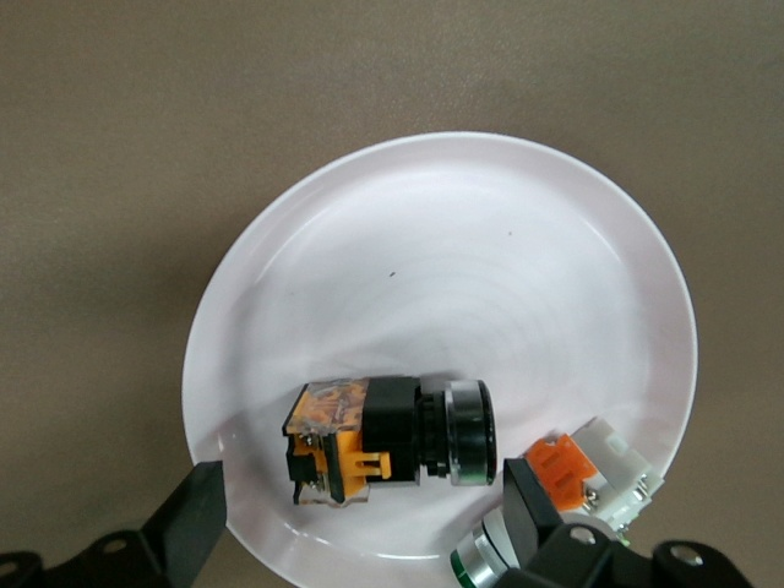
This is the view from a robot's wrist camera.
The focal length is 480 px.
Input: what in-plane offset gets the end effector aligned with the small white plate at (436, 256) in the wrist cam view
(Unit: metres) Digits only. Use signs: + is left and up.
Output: [-0.026, +0.073]
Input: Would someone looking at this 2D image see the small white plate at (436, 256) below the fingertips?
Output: no
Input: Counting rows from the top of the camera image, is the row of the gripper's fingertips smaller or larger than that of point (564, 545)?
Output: smaller
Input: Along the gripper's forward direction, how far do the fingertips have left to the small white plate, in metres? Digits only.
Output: 0.015
